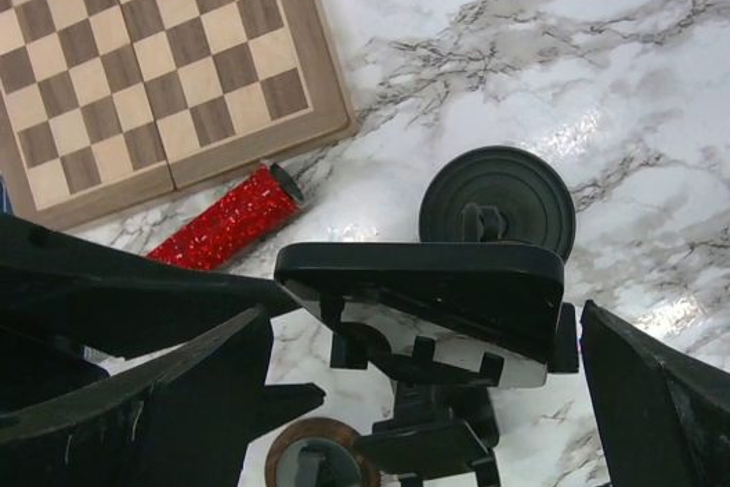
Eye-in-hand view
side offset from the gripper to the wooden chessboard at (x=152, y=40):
213 mm to the left
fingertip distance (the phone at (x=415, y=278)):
25 mm
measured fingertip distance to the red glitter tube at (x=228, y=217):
287 mm
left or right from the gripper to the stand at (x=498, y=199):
Right
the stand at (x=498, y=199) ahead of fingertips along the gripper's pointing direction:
197 mm
